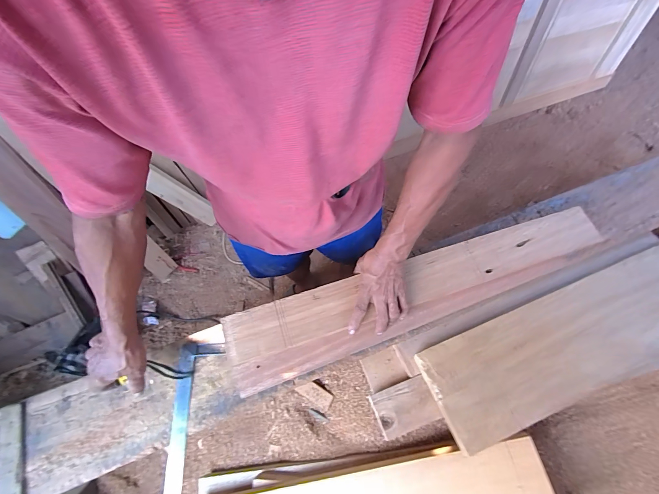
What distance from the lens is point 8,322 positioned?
3.769ft

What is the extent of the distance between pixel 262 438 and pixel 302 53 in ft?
2.895

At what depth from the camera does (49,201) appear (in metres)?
0.910

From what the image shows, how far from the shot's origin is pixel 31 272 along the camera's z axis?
3.728 feet

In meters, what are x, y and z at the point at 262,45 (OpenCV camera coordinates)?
(-0.049, -0.148, 0.219)

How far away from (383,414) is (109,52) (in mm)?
707

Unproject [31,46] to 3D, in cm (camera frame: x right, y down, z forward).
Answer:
(-17.0, -11.5, 17.0)

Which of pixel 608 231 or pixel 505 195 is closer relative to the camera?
pixel 608 231

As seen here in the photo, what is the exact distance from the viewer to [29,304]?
1.143 m

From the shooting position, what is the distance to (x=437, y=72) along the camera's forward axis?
29.5 cm

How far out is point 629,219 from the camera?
2.526ft

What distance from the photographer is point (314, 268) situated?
1.331 metres

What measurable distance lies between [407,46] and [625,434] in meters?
0.975

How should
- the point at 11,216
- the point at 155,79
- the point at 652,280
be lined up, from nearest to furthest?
the point at 155,79, the point at 652,280, the point at 11,216

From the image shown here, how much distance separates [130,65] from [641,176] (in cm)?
117.2

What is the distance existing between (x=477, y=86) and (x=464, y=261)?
1.245 feet

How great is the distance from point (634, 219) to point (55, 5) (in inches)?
44.09

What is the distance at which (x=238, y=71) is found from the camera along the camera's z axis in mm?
231

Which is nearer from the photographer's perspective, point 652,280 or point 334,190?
point 334,190

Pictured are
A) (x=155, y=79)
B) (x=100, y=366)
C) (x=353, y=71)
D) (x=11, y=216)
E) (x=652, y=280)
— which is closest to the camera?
(x=155, y=79)

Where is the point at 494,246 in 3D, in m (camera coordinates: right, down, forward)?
(0.343, 0.000, 0.620)

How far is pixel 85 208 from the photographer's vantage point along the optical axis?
0.333 m
